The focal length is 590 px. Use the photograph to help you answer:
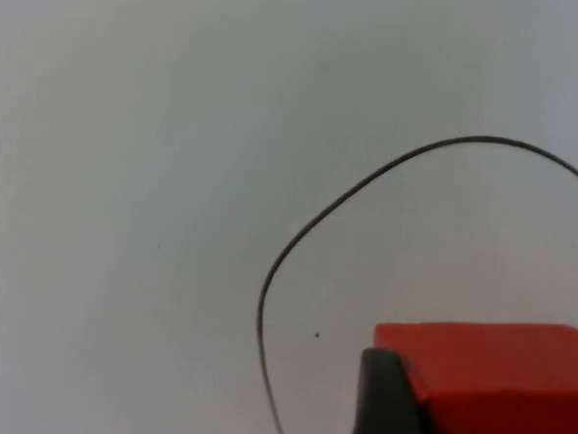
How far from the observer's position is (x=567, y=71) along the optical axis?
15.5 cm

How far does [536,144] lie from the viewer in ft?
0.51

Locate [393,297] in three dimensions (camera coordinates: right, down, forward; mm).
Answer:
(27, 21, 153)

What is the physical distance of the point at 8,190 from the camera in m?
0.16

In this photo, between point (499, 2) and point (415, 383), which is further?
point (499, 2)

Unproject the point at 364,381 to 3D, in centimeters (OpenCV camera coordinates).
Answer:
(1.3, 2.8, 10.2)

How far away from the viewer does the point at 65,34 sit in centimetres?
16.0

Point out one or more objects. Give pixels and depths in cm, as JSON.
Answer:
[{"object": "circle", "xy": [308, 227], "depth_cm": 15.4}, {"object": "red cube", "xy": [493, 382], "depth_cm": 9.9}]

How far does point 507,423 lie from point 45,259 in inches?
4.67

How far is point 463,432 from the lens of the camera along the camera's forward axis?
0.10 metres

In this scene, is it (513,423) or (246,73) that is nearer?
(513,423)

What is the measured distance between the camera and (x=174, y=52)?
0.519 feet

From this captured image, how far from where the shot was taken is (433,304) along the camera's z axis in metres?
0.15

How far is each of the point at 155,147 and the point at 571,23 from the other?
11.3cm

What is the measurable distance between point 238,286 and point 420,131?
0.06m

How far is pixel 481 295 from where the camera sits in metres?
0.15

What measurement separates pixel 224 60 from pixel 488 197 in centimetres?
7.7

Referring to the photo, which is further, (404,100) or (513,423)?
(404,100)
